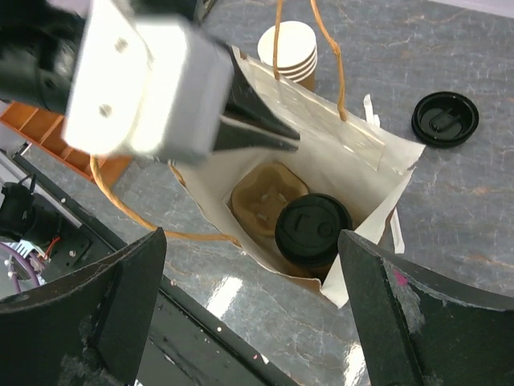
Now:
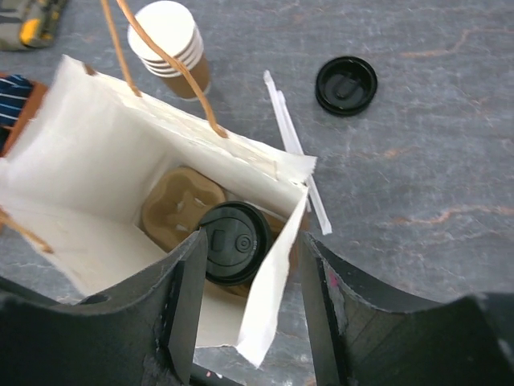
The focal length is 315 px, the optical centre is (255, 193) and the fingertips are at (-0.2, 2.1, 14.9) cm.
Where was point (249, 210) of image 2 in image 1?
[335, 203]
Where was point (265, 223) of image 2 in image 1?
[348, 216]
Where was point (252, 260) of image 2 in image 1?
[331, 247]
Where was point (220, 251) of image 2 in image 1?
[302, 232]
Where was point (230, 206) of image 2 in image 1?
[318, 196]
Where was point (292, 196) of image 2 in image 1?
[386, 191]
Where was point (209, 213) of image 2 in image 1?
[296, 201]
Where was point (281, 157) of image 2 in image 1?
[391, 141]
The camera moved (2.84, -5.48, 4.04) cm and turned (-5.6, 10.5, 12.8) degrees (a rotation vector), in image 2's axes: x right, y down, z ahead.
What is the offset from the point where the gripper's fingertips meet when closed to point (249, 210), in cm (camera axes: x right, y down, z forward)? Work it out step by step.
Match in image 1: (335, 203)
Lens distortion: small
Without the rotation = (335, 203) rotated by (5.6, -10.5, -12.8) degrees = (273, 161)
Disparity in y = 161 − 210 = -49 px
Pixels from centre = 161 − 193 = -32 px
Depth = (focal length × move down − pixels from centre × move ahead) ÷ disparity = (315 × (-5.48) − (-32) × 4.04) ÷ (-49) = (-1726.2 − (-129.28)) ÷ (-49) = -1596.92 ÷ (-49) = 32.6 cm
Right of the camera = (x − centre x) × depth ÷ focal length = (249 − 255) × 32.6 ÷ 315 = -0.6 cm
Down from the camera = (y − centre y) × depth ÷ focal length = (210 − 193) × 32.6 ÷ 315 = 1.8 cm
From the fingertips = (right, down, depth) − fingertips = (-0.6, 1.8, 32.6) − (-0.2, 2.1, 14.9) = (-0.4, -0.3, 17.7) cm
Between the fingers? no
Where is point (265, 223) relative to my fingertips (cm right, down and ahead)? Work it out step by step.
Match in image 1: (348, 216)
Lens distortion: small
Without the rotation = (348, 216) rotated by (5.6, -10.5, -12.8) degrees = (288, 171)
Disparity in y = 171 − 223 = -52 px
Pixels from centre = 171 − 193 = -22 px
Depth = (focal length × move down − pixels from centre × move ahead) ÷ disparity = (315 × (-5.48) − (-22) × 4.04) ÷ (-52) = (-1726.2 − (-88.88)) ÷ (-52) = -1637.32 ÷ (-52) = 31.5 cm
Right of the camera = (x − centre x) × depth ÷ focal length = (265 − 255) × 31.5 ÷ 315 = 1.0 cm
Down from the camera = (y − centre y) × depth ÷ focal length = (223 − 193) × 31.5 ÷ 315 = 3.0 cm
From the fingertips = (right, down, depth) − fingertips = (1.0, 3.0, 31.5) − (-0.2, 2.1, 14.9) = (1.2, 0.9, 16.6) cm
Between the fingers? no
